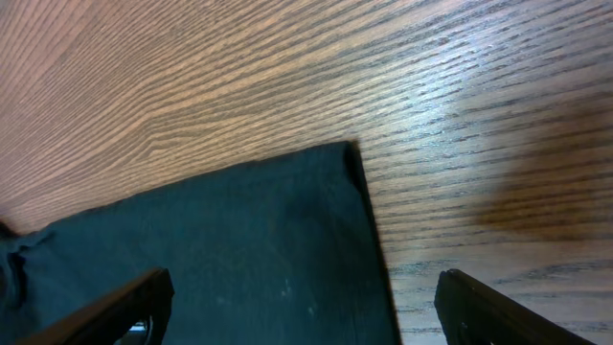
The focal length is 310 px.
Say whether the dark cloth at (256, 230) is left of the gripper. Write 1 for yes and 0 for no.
1

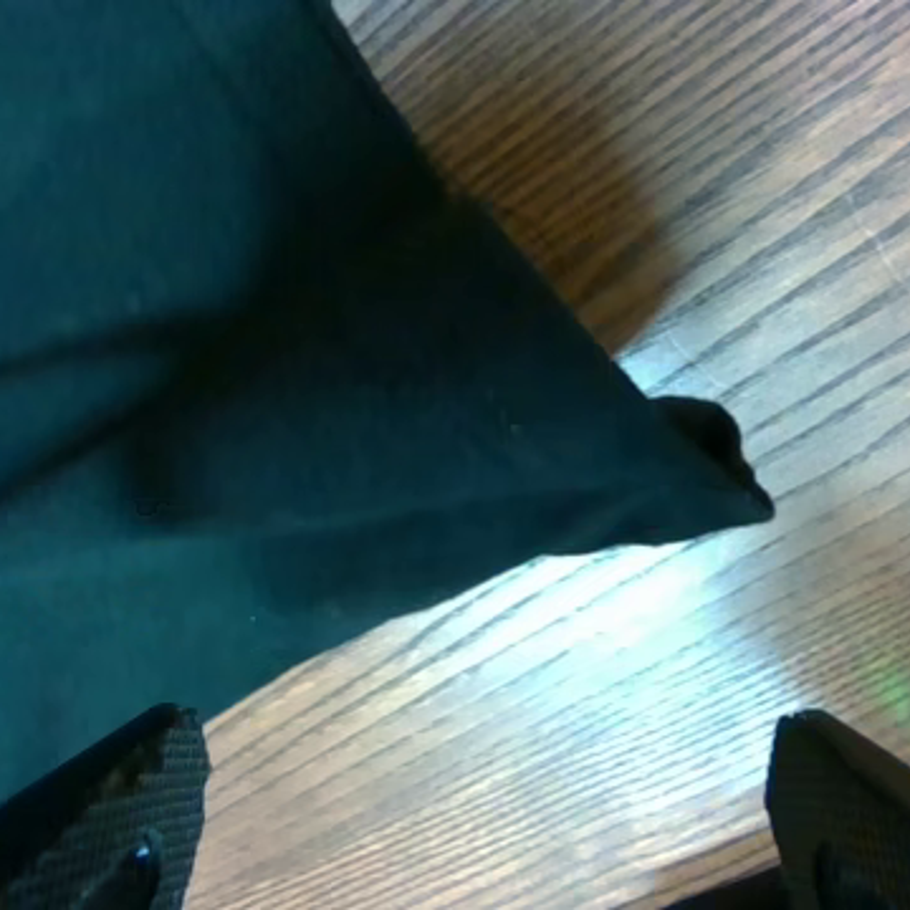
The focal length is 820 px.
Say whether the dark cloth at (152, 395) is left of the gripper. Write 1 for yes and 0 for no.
1

